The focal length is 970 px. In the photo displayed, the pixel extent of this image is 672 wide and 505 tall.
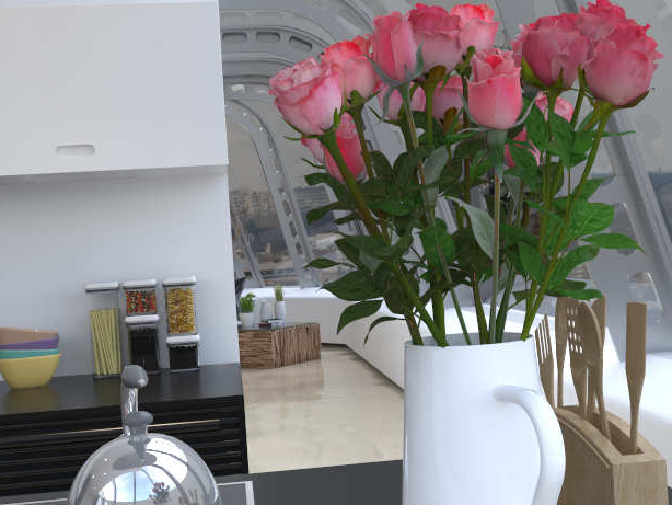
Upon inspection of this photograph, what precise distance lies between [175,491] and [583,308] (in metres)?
0.59

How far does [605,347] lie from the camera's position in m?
4.22

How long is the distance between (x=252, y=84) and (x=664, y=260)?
323 inches

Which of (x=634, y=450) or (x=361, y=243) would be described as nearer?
(x=361, y=243)

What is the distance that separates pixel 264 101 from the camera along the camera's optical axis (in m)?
11.5

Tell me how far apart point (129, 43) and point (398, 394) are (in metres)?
5.35

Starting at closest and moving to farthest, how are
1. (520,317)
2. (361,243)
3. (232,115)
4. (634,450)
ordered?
(361,243) < (634,450) < (520,317) < (232,115)

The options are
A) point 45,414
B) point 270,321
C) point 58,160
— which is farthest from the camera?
point 270,321

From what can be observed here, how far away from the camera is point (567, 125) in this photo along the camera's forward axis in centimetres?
82

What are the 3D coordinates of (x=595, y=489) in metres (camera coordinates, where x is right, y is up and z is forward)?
(0.30, -0.27, 1.11)

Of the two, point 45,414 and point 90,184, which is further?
point 90,184

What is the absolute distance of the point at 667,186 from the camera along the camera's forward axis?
3.64 meters

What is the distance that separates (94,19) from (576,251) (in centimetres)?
250

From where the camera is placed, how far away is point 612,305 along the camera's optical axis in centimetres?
387

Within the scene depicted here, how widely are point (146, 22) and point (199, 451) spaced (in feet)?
4.42

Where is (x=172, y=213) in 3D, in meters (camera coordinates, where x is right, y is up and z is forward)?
(-0.57, 0.14, 3.41)

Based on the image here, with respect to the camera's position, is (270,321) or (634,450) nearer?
(634,450)

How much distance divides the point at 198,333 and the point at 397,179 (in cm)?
257

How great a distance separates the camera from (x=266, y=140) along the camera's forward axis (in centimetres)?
1290

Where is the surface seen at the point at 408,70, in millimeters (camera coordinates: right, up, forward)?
(60, 150, 805)

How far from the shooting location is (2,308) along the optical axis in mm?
3342

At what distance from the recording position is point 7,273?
334 cm

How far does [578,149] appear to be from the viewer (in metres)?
0.83
